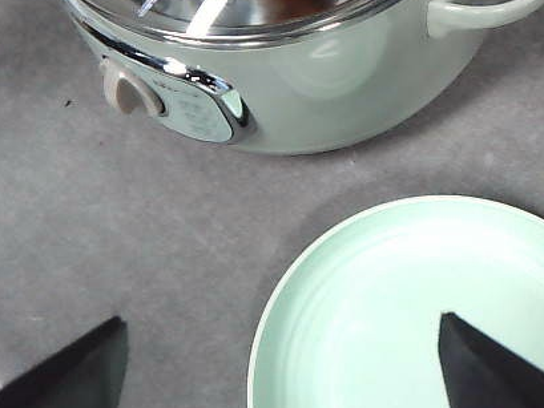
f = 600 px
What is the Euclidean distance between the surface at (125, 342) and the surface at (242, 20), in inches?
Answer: They're about 11.2 inches apart.
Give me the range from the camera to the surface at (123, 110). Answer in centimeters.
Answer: It's about 31.0 centimeters away.
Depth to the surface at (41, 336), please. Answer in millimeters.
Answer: It's 372 millimeters away.
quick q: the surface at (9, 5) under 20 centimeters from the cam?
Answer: No.
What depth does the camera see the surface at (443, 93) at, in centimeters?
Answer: Estimated at 36.9 centimeters.
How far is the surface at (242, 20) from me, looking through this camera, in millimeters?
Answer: Somewhere near 374 millimeters.
